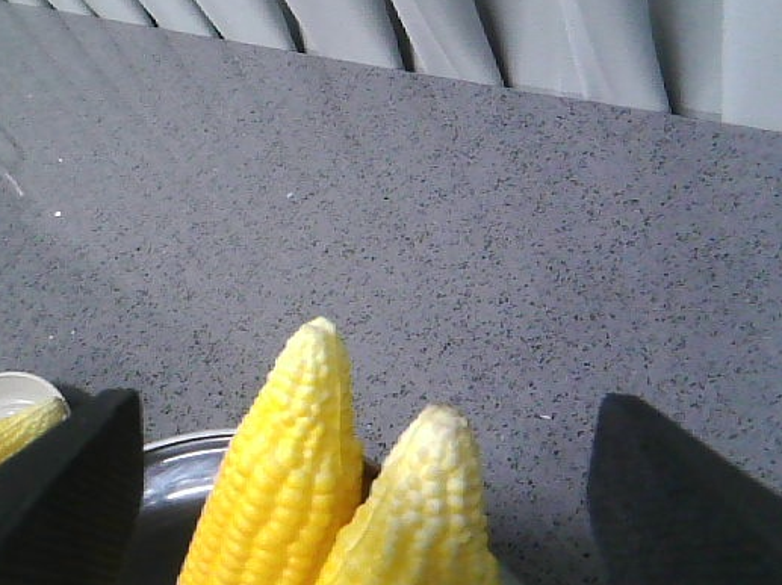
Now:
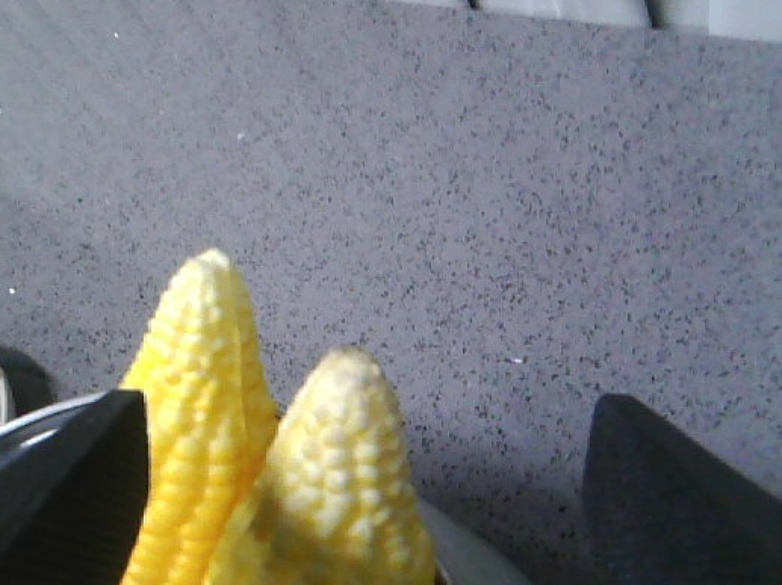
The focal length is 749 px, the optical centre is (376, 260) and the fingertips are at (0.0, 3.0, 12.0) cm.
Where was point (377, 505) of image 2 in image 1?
[462, 528]
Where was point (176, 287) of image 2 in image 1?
[292, 347]
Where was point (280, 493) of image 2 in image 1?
[387, 515]
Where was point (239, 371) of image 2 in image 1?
[339, 417]
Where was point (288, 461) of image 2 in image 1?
[394, 490]
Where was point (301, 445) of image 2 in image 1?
[406, 478]
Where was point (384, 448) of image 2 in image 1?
[469, 483]
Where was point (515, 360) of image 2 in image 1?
[544, 416]
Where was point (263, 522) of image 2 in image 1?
[372, 538]
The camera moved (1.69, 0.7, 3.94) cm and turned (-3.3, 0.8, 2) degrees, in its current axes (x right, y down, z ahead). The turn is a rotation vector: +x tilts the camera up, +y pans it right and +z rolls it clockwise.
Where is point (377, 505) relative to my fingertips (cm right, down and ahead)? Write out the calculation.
Same point in image 1: (462, 528)
Lens distortion: small
Corrected for the turn = (462, 528) rotated by (3.3, -0.8, -2) degrees = (458, 477)
Shift in x = 458 − 377 = 81 px
Pixels from centre = 458 − 376 = 82 px
Depth = (focal length × move right − pixels from centre × move ahead) / shift = (749 × 1.69 − 82 × 3.94) / 81 = (1265.81 − 323.08) / 81 = 942.73 / 81 = 11.6 cm
Right of the camera = (x − centre x) × depth / focal length = (377 − 376) × 11.6 / 749 = 0.0 cm
Down from the camera = (y − centre y) × depth / focal length = (505 − 260) × 11.6 / 749 = 3.8 cm
Offset = (right, down, depth) − fingertips = (0.0, 3.8, 11.6) − (0.0, 3.0, 12.0) = (0.0, 0.8, -0.4) cm
Would the fingertips close on that exact spot? yes
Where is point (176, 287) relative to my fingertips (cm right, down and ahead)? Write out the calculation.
Same point in image 1: (292, 347)
Lens distortion: small
Corrected for the turn = (292, 347) rotated by (3.3, -0.8, -2) degrees = (284, 307)
Shift in x = 284 − 176 = 108 px
Pixels from centre = 284 − 376 = -92 px
Depth = (focal length × move right − pixels from centre × move ahead) / shift = (749 × 1.69 − (-92) × 3.94) / 108 = (1265.81 − (-362.48)) / 108 = 1628.29 / 108 = 15.1 cm
Right of the camera = (x − centre x) × depth / focal length = (176 − 376) × 15.1 / 749 = -4.0 cm
Down from the camera = (y − centre y) × depth / focal length = (287 − 260) × 15.1 / 749 = 0.5 cm
Offset = (right, down, depth) − fingertips = (-4.0, 0.5, 15.1) − (0.0, 3.0, 12.0) = (-4.0, -2.5, 3.1) cm
Would the fingertips close on that exact spot? no
